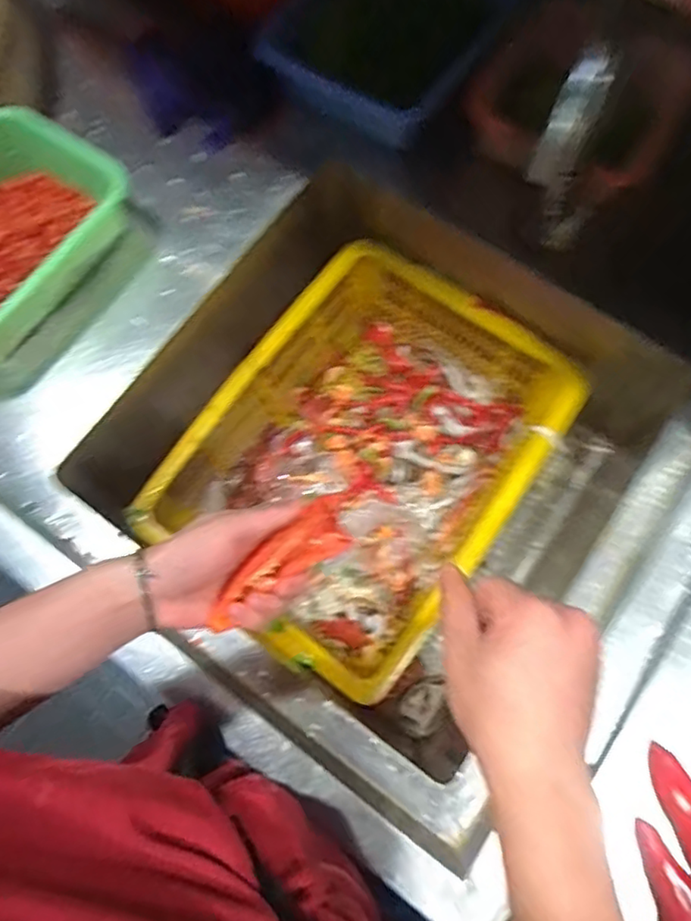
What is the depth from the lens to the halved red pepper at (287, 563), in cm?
42.3
